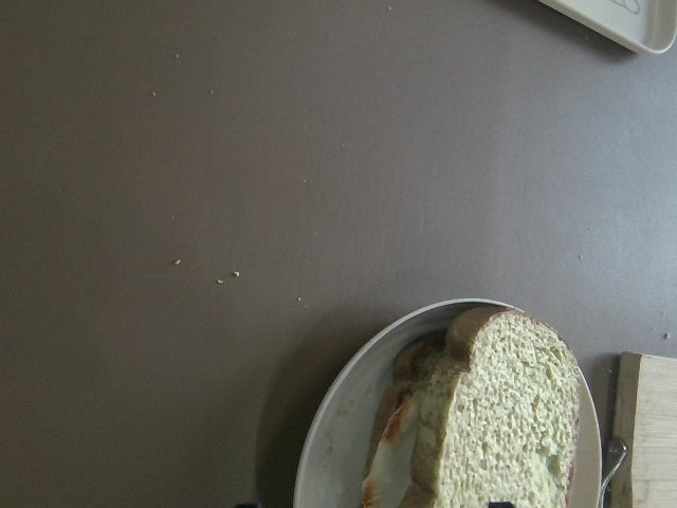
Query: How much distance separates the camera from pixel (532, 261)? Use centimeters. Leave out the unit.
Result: 32.4
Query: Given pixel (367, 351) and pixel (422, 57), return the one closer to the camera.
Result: pixel (367, 351)
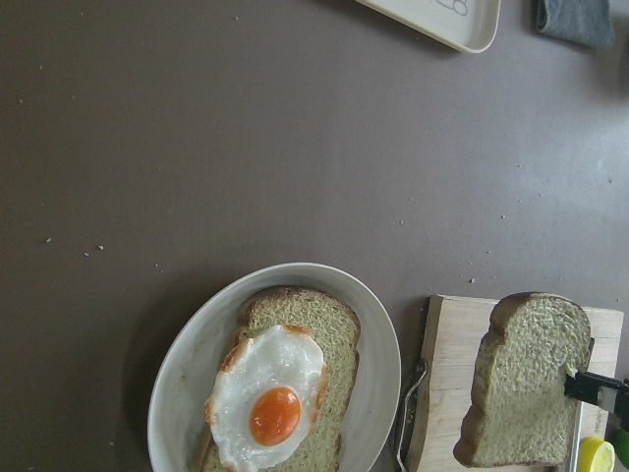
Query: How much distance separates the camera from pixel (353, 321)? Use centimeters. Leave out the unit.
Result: 35.8
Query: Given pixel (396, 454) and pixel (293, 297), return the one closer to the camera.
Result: pixel (293, 297)
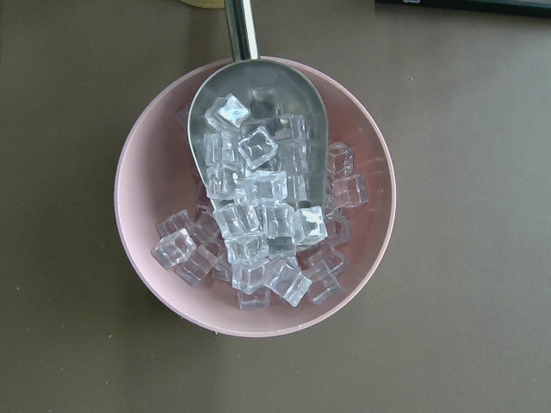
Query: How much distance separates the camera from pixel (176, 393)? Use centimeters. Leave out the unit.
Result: 36.8
